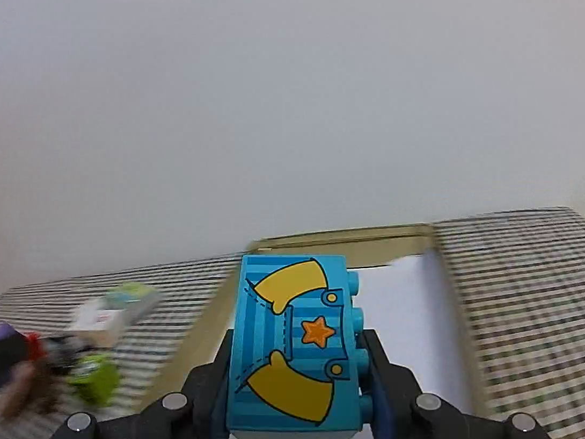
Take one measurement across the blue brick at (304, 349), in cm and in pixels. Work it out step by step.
True size ≈ 4.2 cm
Edge pixels: (232, 348), (365, 350)
Apparent size = sqrt((365 - 232)^2 + (350 - 348)^2) = 133 px
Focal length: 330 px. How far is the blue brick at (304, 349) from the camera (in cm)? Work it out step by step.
Distance = focal length * true size / apparent size = 330 * 4.2 / 133 = 10.4 cm
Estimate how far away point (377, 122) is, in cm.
37.2
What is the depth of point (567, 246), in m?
0.287
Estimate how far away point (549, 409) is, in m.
0.139
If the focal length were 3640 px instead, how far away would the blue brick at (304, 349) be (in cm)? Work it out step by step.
Distance = focal length * true size / apparent size = 3640 * 4.2 / 133 = 114.9 cm
